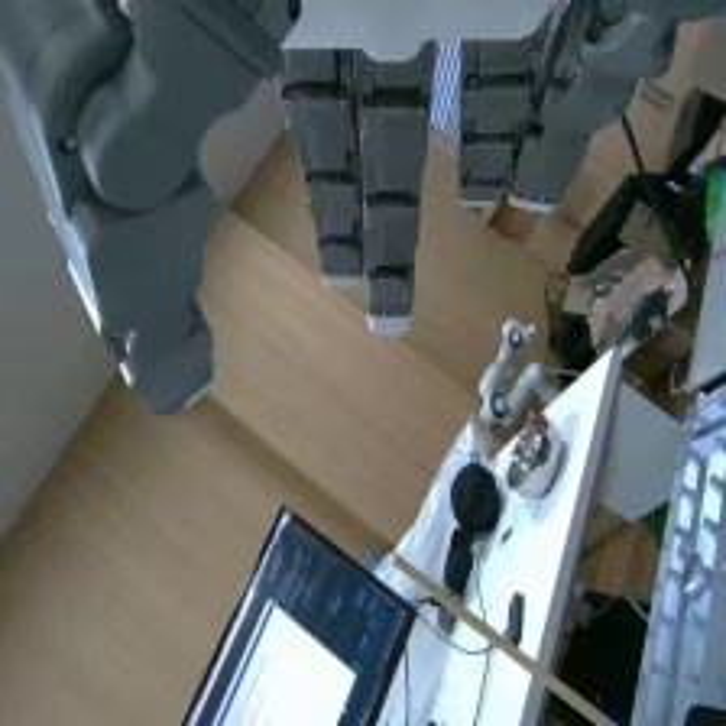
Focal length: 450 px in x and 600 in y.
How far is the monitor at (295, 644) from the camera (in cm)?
86.5
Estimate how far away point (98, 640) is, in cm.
229.0
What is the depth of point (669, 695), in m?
0.276
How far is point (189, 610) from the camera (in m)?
2.365
